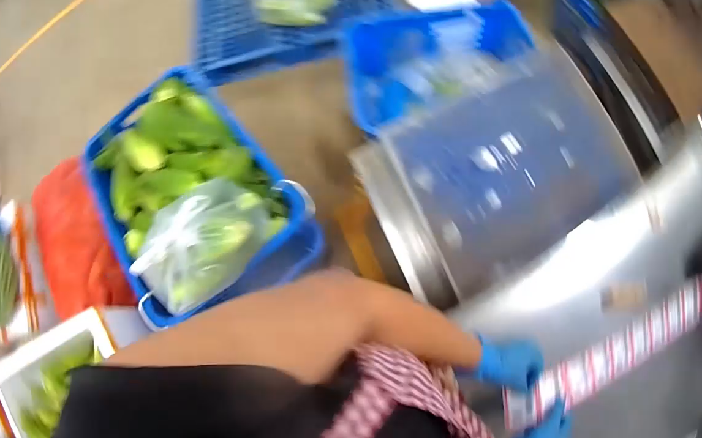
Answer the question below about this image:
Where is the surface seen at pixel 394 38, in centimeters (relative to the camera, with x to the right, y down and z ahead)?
(20.0, -72.2, 140.7)

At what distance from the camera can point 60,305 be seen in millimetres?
1117

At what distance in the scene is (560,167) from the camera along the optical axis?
31.85 inches

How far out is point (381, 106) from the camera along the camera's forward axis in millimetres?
1451

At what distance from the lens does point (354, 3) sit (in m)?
1.475

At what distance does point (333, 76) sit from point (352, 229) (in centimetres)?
64.8

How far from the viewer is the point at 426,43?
1.396 metres

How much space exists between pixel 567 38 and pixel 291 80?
1.199m

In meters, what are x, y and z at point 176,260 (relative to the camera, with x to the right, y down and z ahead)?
(-0.335, 0.089, 0.678)

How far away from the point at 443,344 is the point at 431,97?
1.085 meters

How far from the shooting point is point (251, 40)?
147.4 centimetres

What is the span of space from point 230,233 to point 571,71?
3.133ft

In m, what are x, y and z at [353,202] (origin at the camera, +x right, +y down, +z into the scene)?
(0.010, -0.062, 1.473)

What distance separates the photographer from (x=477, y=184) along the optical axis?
0.826 metres

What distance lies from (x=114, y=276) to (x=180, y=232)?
0.673m

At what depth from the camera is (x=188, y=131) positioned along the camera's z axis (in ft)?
3.048

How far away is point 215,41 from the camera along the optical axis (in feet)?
5.112
